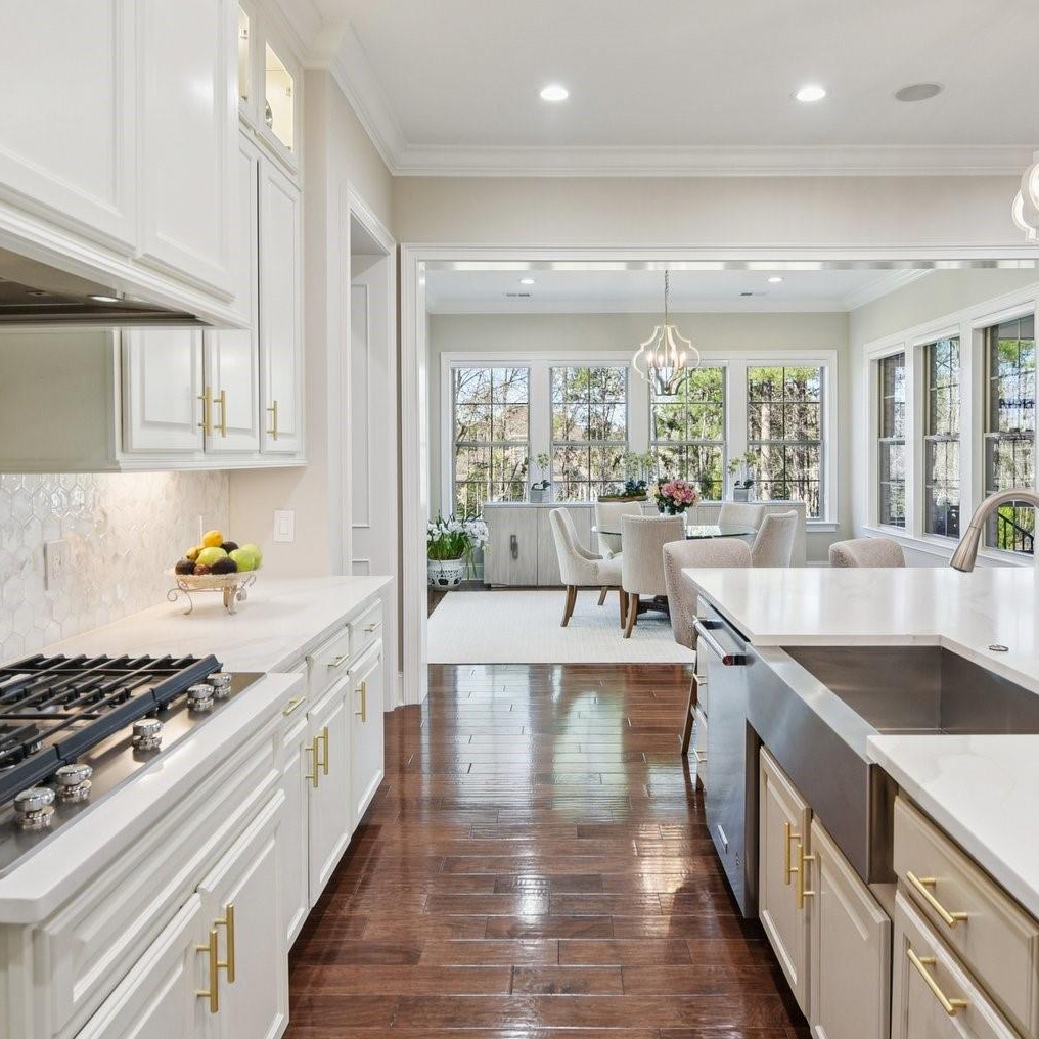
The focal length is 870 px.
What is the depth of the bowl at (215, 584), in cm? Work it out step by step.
Endpoints: (167, 593), (248, 592)
Real size ≈ 24.2 cm
Apparent size = √((248 − 167)² + (593 − 592)²) = 81 px
Distance from the camera = focal length × real size ÷ apparent size = 870 × 24.2 ÷ 81 = 259.9 cm
